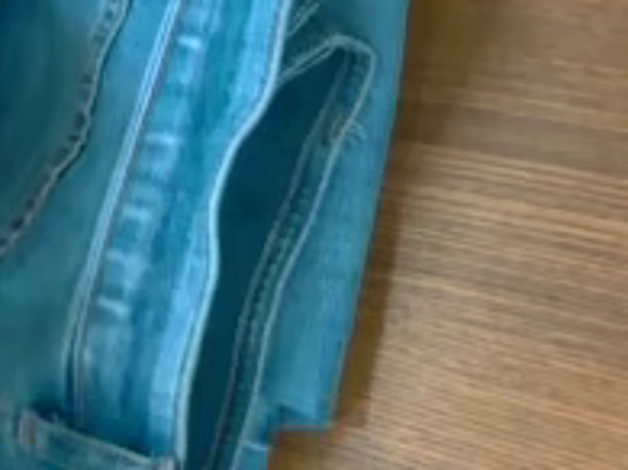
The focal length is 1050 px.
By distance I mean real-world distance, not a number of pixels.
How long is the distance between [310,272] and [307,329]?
1.7 cm

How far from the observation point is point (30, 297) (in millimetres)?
337

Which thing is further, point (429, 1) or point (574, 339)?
point (429, 1)

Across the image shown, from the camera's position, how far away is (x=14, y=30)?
360 millimetres

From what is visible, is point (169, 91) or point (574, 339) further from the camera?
point (169, 91)

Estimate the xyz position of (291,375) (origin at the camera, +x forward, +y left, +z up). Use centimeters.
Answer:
(31.1, 0.7, -4.0)

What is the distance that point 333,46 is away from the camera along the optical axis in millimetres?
306

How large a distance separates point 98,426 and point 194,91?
0.104m

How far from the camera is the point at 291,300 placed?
31.2cm

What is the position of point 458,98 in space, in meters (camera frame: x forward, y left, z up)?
(0.325, -0.045, 0.043)

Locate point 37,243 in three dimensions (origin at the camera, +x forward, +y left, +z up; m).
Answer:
(0.342, 0.090, -0.002)

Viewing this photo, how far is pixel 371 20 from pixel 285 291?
0.086 metres

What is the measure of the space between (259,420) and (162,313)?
1.66 inches

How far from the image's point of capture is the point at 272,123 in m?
0.300

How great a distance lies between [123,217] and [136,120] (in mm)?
31

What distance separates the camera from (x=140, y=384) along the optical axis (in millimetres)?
310

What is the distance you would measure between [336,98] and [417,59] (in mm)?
36

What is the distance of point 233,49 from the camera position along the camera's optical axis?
31.1cm

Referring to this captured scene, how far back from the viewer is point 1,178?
35.5 centimetres

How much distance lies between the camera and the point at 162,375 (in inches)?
12.06
